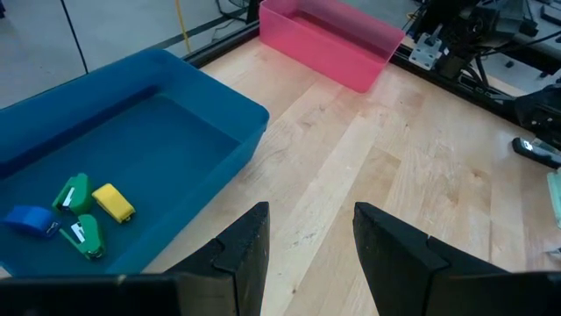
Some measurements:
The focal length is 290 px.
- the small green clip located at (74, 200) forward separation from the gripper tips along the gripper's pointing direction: 13.9 centimetres
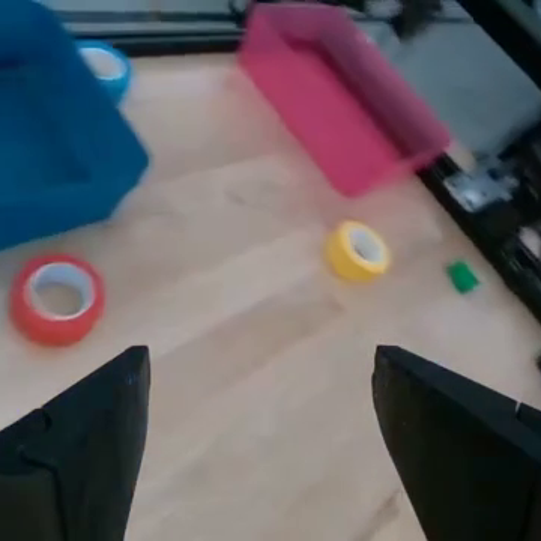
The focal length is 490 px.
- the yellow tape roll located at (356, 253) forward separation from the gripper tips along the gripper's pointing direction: 36.8 centimetres
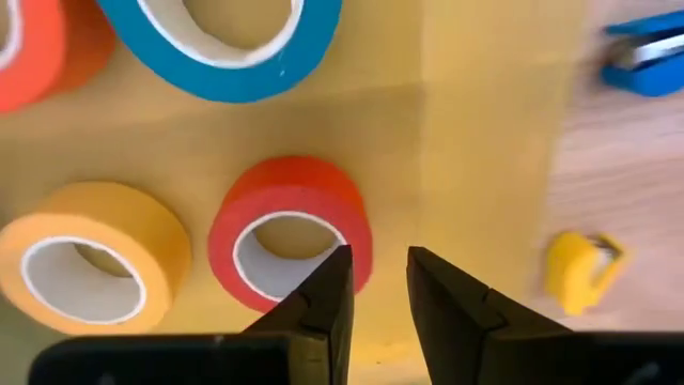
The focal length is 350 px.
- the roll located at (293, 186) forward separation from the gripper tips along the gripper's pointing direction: 1.7 centimetres
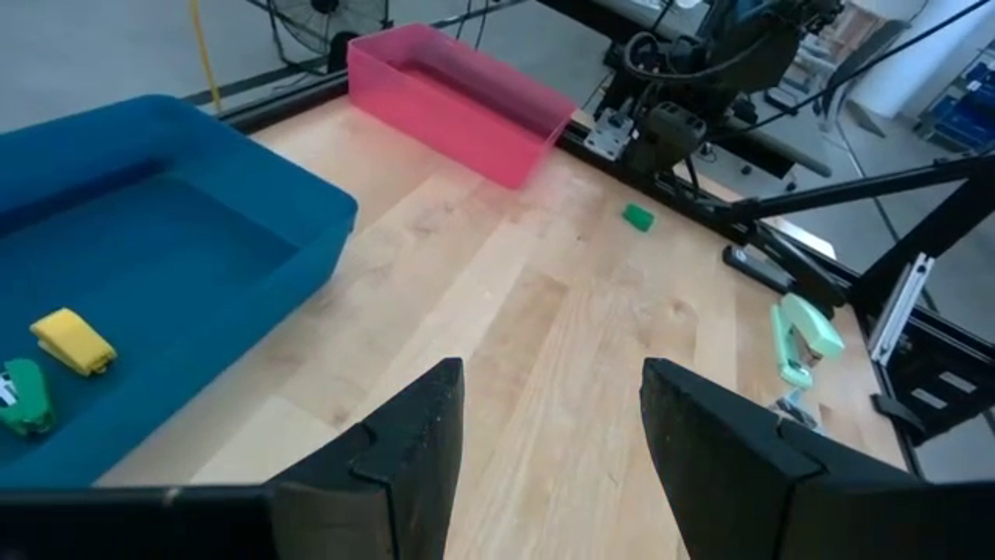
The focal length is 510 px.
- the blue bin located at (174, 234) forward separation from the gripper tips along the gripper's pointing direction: 26.8 centimetres
